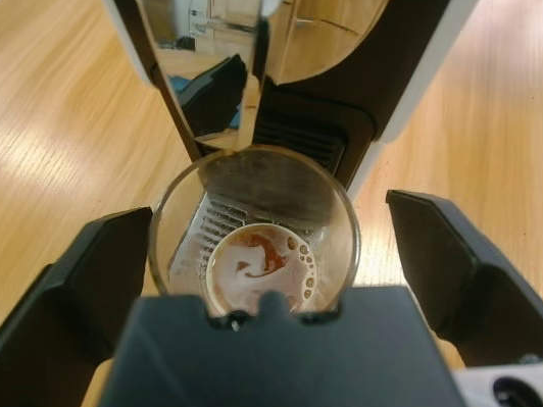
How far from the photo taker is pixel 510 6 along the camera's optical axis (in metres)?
0.333

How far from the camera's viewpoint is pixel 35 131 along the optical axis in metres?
0.257

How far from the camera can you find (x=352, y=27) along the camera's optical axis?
0.073 metres

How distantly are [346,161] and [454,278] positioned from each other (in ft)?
0.209

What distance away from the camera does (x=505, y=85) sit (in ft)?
0.925

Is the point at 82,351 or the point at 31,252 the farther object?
the point at 31,252

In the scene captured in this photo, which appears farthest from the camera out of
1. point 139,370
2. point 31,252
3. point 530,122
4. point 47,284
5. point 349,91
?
point 530,122

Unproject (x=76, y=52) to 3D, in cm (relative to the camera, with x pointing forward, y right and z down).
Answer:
(29.8, -18.5, -14.3)

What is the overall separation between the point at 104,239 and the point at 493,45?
38.1cm

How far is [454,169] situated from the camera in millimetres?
242

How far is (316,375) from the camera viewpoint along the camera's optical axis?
0.043 meters

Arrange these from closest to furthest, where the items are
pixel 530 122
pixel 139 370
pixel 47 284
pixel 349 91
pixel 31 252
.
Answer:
pixel 139 370 → pixel 47 284 → pixel 349 91 → pixel 31 252 → pixel 530 122

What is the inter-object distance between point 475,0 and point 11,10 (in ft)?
1.450

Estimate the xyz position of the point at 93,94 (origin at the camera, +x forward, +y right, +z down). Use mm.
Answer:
(275, -157, -96)

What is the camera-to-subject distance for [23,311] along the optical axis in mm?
62

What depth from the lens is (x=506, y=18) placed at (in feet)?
1.061

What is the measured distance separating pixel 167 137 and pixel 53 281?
20.2 centimetres

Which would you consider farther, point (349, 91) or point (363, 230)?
point (363, 230)

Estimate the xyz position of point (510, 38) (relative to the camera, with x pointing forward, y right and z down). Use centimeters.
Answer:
(31.1, 23.8, -16.4)

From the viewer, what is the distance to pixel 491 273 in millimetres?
71

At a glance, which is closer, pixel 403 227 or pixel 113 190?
pixel 403 227

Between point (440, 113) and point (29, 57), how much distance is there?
1.252ft

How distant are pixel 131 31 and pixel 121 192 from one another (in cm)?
15.9
